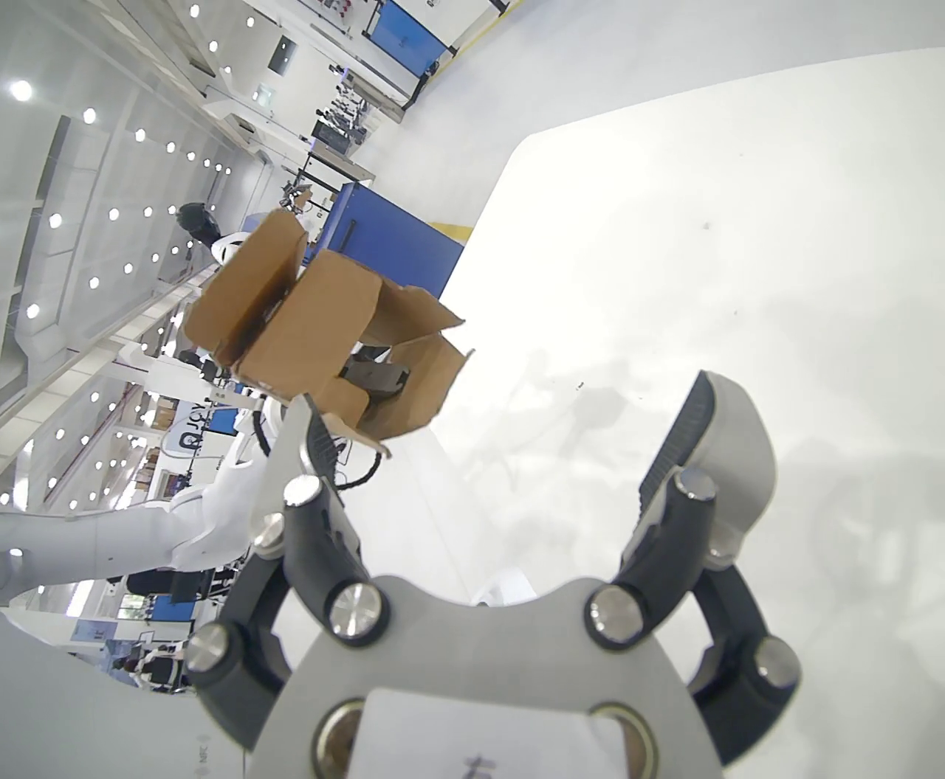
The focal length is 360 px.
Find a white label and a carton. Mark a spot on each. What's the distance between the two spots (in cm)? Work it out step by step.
White label: pixel (408, 734), depth ≈ 4.2 cm
Carton: pixel (286, 331), depth ≈ 17.3 cm
Gap across the image ≈ 11.0 cm
Depth gap = 17.3 − 4.2 = 13.1 cm
Distance = √(gap across the image² + depth gap²) = √(11.0² + 13.1²) = 17.1 cm
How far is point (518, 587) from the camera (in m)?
0.713
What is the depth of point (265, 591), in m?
0.070
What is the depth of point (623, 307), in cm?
39.8
